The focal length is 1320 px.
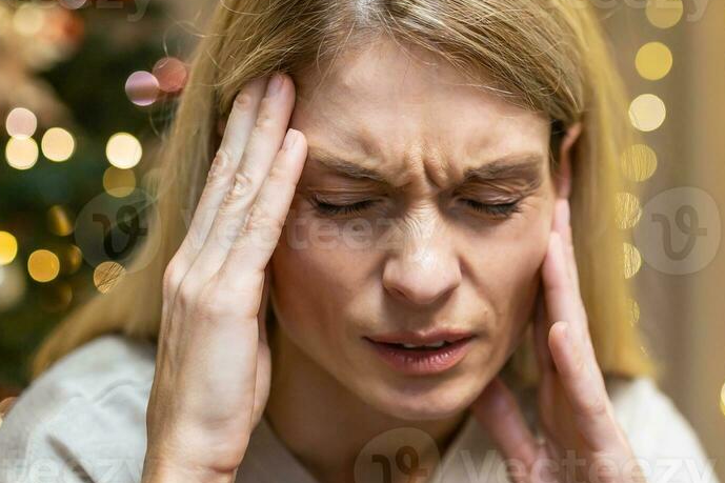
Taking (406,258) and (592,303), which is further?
(592,303)

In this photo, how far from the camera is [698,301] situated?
8.52 feet

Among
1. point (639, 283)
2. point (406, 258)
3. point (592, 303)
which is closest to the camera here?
point (406, 258)

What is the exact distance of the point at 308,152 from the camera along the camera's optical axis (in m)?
1.05

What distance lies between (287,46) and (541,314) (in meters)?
0.34

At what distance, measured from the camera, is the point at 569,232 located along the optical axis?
119cm

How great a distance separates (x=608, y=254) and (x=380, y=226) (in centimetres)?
29

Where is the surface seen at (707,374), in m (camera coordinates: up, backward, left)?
(-0.26, -2.58, -0.68)

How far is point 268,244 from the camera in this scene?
41.0 inches

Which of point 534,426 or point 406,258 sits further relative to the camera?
point 534,426

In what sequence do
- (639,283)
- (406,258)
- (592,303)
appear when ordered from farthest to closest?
1. (639,283)
2. (592,303)
3. (406,258)

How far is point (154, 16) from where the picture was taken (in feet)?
7.53

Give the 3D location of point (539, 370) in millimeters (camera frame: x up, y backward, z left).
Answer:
(-121, -1229, -165)

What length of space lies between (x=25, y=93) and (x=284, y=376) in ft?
3.82

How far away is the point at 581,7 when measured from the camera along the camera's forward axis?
1.15m

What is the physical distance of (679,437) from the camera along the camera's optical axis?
1320mm

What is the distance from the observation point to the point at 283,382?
1196mm

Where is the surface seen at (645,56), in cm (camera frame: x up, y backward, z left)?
(37, -265, -57)

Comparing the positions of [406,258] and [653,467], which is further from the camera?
[653,467]

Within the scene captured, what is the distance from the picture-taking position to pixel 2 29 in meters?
2.17

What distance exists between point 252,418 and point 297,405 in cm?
14

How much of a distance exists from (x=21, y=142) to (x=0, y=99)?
0.08 meters

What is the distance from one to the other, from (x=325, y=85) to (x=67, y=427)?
1.19 ft
